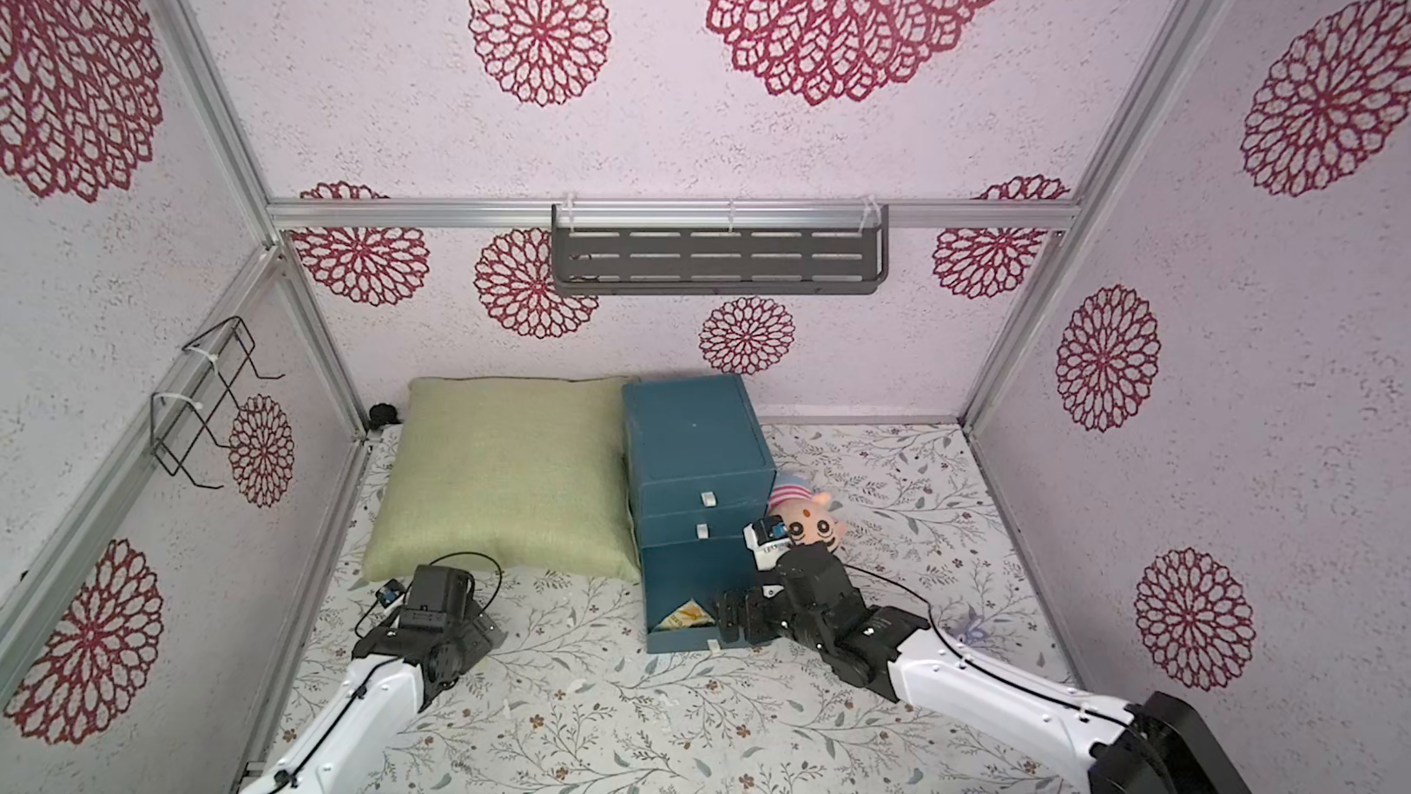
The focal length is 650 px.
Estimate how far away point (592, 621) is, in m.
0.977
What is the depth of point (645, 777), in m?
0.833
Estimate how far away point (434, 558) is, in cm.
77.5
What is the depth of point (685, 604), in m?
0.972
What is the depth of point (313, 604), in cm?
101.5
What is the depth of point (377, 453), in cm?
120.8
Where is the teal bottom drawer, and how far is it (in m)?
(702, 572), 0.953 m
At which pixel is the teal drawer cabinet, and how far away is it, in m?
(700, 456), 0.894 m
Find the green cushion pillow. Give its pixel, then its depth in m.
(543, 484), 0.988 m
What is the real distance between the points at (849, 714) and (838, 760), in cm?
6.7
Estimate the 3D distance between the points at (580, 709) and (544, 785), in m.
0.107
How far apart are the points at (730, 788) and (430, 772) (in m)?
0.388
